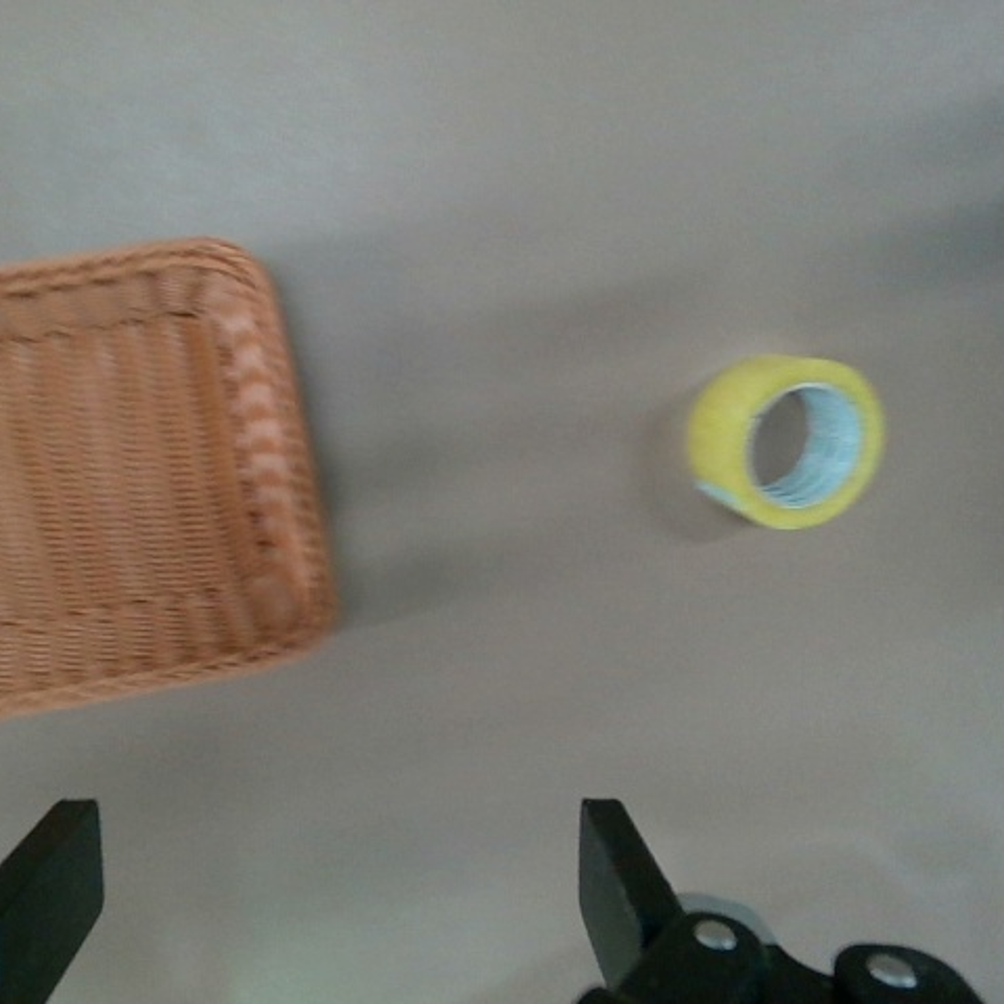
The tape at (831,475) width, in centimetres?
12.8 cm
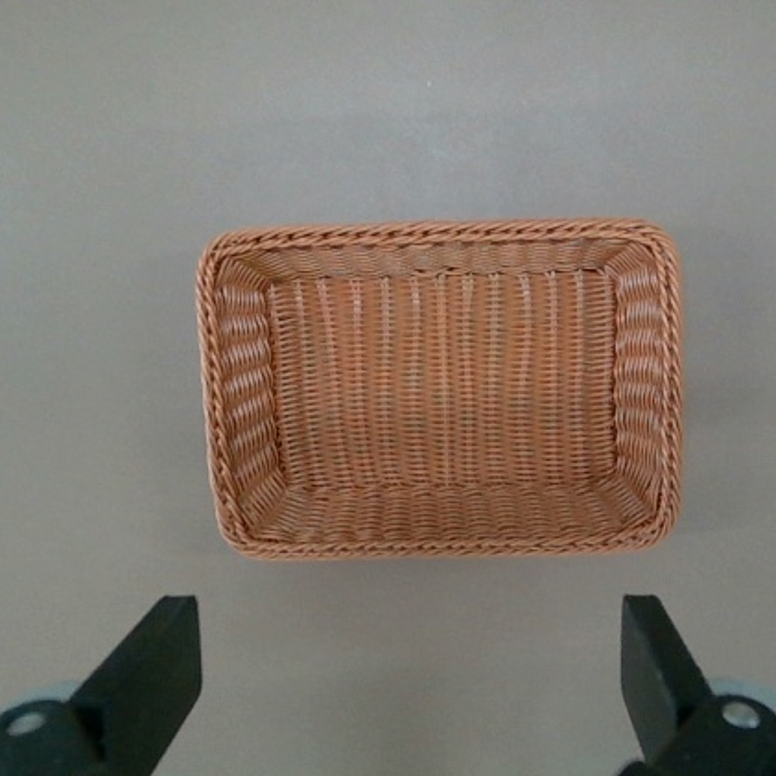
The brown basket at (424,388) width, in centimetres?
23.8 cm
